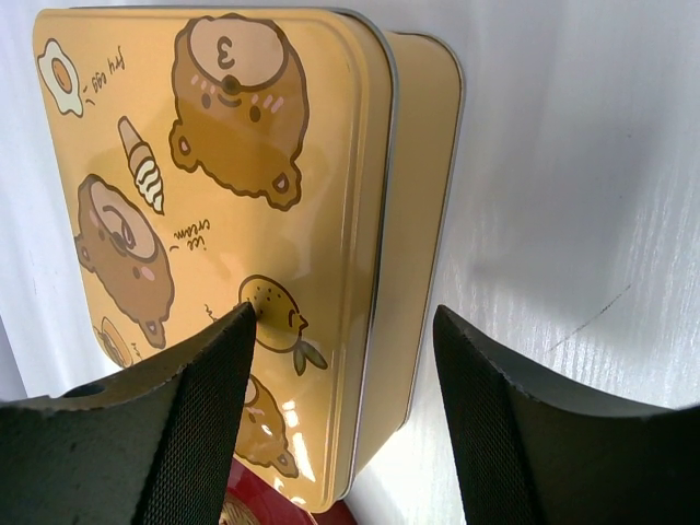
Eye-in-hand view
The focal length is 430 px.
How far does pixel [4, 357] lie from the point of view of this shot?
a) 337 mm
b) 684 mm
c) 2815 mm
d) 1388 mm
b

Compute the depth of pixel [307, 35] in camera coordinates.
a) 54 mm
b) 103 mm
b

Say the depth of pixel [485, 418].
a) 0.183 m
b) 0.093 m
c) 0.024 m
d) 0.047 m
b

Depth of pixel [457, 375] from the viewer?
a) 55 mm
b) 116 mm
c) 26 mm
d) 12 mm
b

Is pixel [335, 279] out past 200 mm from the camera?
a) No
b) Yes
a

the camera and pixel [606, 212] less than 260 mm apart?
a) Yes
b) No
a

